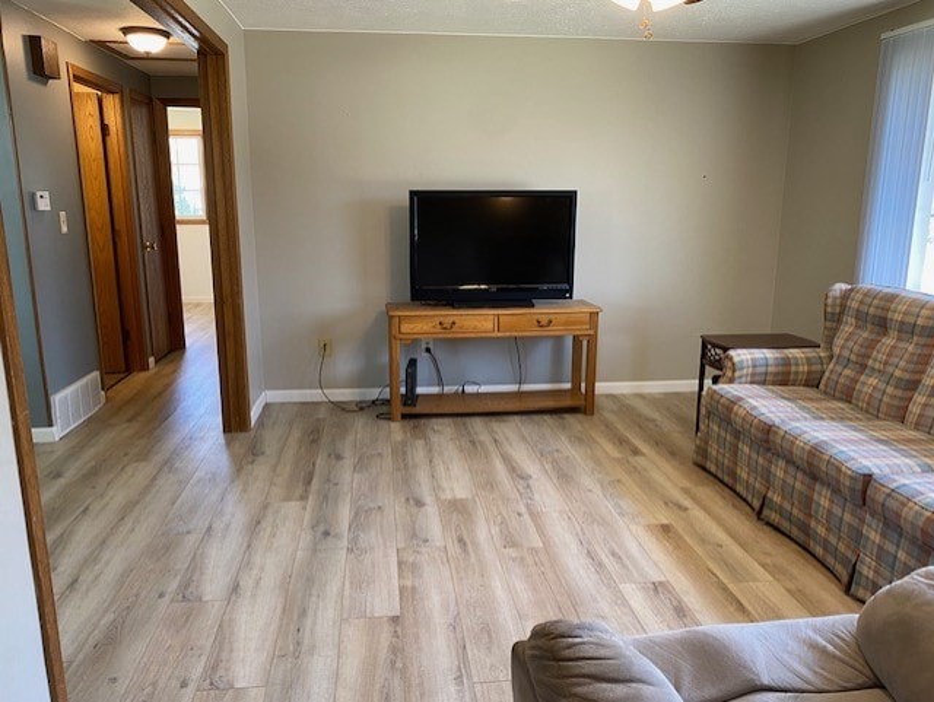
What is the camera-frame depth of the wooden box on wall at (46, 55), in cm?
370.7
